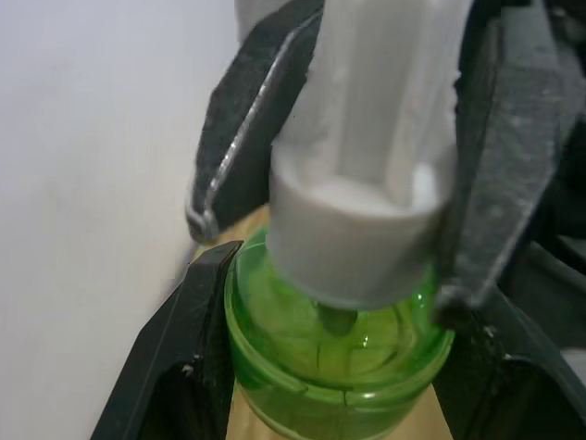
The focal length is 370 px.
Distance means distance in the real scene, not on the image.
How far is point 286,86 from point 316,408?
0.055 meters

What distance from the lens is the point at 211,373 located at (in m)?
0.061

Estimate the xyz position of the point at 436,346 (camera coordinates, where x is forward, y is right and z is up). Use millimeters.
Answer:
(64, 25, -22)

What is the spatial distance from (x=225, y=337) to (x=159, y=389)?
0.015 meters

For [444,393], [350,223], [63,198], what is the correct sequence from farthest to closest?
[63,198] → [444,393] → [350,223]

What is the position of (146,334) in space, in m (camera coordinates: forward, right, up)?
(0.062, -0.025, -0.019)

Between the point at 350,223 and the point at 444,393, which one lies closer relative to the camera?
the point at 350,223

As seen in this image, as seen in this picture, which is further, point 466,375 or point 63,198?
point 63,198

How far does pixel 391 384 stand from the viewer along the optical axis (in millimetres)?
62

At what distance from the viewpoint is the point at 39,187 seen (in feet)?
0.853

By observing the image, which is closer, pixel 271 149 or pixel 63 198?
pixel 271 149

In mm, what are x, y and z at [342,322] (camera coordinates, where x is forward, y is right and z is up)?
(61, 8, -17)

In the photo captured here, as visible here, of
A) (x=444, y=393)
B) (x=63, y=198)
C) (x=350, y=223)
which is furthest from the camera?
(x=63, y=198)

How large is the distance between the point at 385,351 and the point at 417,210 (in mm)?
25

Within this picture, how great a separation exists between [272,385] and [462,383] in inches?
1.36

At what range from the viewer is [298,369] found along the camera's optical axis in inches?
2.42

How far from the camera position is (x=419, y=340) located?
0.208ft

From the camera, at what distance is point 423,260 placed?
57 millimetres

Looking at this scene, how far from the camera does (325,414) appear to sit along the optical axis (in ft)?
0.204

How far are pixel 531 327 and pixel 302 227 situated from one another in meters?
0.044

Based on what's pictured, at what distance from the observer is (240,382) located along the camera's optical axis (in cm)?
7.3

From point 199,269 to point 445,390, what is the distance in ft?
0.177

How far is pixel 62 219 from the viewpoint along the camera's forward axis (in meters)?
0.281
